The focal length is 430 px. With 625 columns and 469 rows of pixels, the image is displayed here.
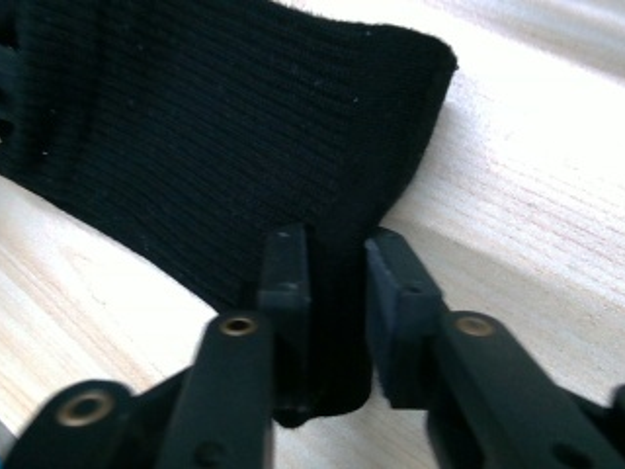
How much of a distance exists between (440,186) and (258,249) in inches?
1.98

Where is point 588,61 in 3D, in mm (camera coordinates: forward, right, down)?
(105, 67, -42)

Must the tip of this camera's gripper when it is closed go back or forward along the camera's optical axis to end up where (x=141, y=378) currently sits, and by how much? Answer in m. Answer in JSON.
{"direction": "forward", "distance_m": 0.019}

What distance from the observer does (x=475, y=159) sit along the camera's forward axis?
4.33 inches

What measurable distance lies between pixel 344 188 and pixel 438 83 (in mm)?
28

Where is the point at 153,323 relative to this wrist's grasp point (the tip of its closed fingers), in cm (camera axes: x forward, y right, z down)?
(1.9, -5.5, 2.2)

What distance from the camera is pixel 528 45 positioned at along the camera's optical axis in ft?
0.356

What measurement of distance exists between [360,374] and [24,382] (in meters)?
0.125

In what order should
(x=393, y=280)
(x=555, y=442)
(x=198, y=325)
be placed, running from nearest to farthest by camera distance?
1. (x=555, y=442)
2. (x=393, y=280)
3. (x=198, y=325)

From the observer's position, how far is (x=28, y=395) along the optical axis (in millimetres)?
143

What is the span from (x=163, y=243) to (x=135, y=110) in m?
0.039

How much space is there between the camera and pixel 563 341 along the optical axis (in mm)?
101

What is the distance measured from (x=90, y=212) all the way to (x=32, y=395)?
0.240ft

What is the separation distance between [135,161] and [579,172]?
0.113 meters

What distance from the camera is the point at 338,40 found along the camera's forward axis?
0.301 feet

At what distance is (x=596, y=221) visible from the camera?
10.1 centimetres

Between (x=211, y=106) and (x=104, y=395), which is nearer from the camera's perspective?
(x=104, y=395)

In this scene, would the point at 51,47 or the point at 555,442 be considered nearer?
the point at 555,442

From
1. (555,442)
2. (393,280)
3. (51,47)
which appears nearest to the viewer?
(555,442)

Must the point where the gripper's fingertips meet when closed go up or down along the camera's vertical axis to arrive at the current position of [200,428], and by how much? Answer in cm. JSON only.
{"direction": "down", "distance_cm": 1.6}

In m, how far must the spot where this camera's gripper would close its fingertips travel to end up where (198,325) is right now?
0.047

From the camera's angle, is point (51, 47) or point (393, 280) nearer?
point (393, 280)

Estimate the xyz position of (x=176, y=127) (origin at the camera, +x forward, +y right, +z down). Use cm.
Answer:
(10.9, -3.5, -2.8)

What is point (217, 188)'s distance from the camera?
10.2cm

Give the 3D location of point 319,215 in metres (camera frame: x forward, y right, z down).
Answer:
(0.094, 0.001, -0.004)

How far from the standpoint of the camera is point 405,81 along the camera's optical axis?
0.086 meters

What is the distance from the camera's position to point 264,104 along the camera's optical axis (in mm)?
99
